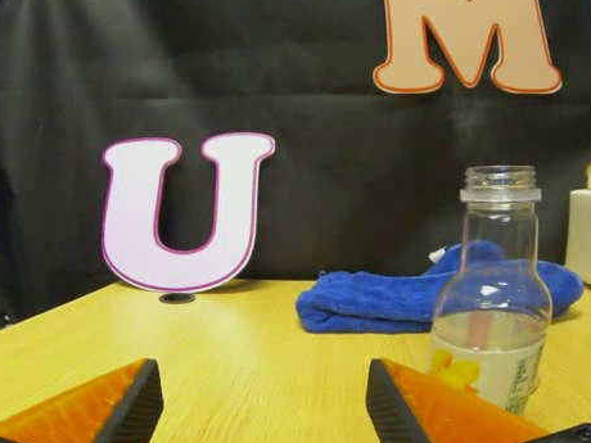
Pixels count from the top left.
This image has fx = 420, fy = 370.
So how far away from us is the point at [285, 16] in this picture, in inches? 22.5
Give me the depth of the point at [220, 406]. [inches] 10.3
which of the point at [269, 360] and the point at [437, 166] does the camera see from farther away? point at [437, 166]
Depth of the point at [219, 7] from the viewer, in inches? 22.4
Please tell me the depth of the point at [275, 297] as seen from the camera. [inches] 22.2
